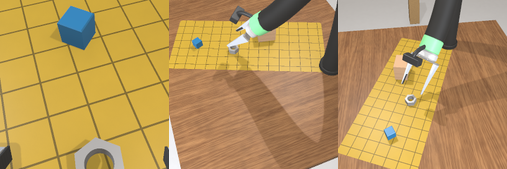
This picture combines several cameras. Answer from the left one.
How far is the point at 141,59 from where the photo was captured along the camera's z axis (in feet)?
0.739

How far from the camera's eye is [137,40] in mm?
241

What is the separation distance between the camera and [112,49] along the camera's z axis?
237 mm

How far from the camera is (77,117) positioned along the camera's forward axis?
7.72 inches

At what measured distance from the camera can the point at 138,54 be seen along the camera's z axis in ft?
0.754

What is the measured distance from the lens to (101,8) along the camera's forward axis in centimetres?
27.4
